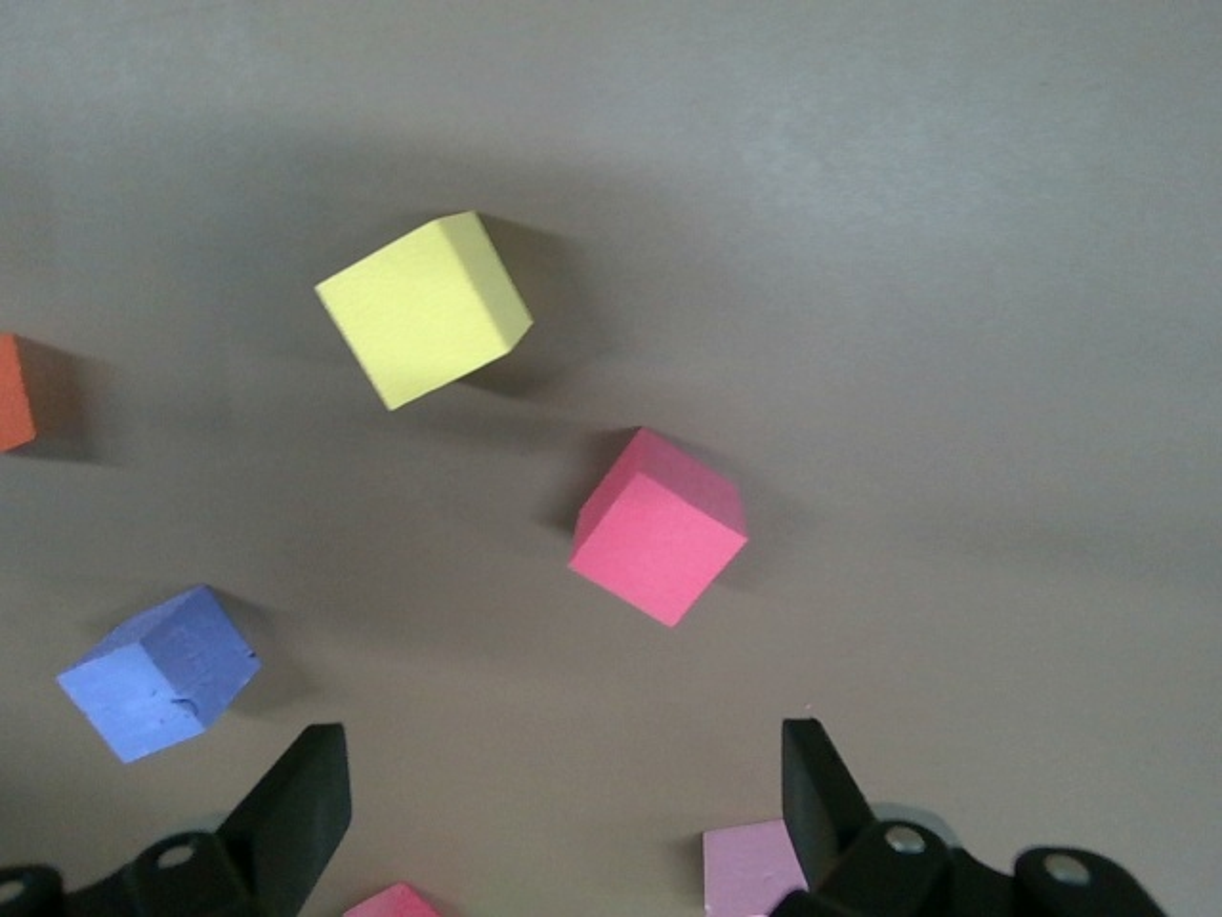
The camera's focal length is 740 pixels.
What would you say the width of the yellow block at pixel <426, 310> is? 76 mm
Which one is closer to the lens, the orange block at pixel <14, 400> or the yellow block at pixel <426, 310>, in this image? the yellow block
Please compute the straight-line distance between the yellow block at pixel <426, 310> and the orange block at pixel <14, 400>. 259 mm
